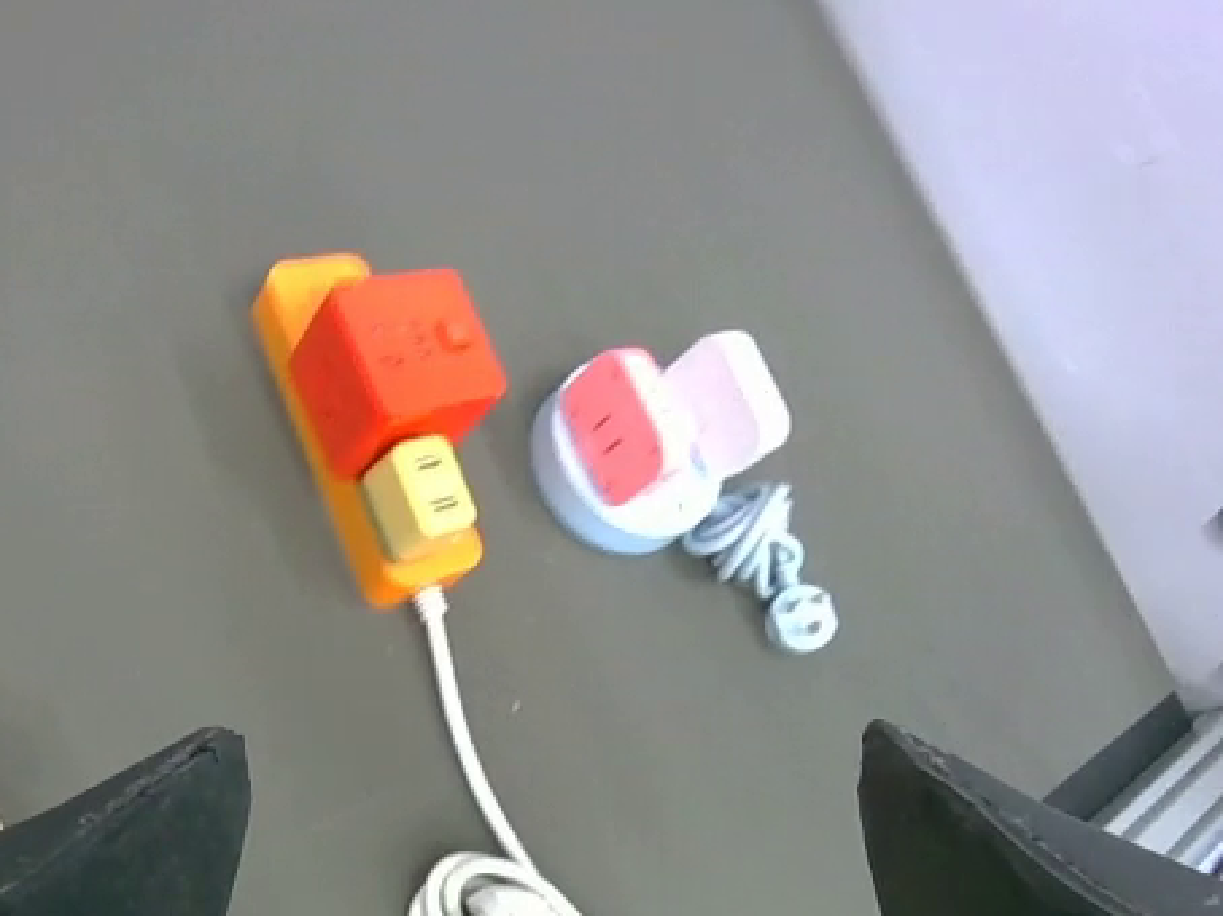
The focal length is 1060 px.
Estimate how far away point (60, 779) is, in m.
0.394
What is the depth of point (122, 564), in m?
0.428
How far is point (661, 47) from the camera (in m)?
0.689
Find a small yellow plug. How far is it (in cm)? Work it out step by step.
Location: (416, 491)
Edges: (398, 446), (438, 549)
Size in pixels = √((438 − 398)² + (549 − 446)²) = 110 px
Physical size ≈ 4.4 cm
Depth = focal length × physical size ÷ size in pixels = 1060 × 4.4 ÷ 110 = 42.4 cm
